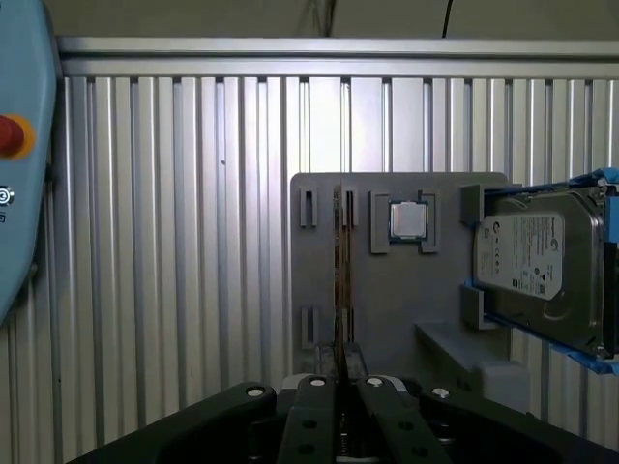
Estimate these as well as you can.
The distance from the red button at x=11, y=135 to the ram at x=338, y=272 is 0.29 m.
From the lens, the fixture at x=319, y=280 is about 0.36 m away.
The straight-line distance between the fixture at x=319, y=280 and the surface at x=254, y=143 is 0.14 m.
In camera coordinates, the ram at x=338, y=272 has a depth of 0.35 m.
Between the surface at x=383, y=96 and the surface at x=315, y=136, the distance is 0.08 m.
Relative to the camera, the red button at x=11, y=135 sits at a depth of 0.30 m.
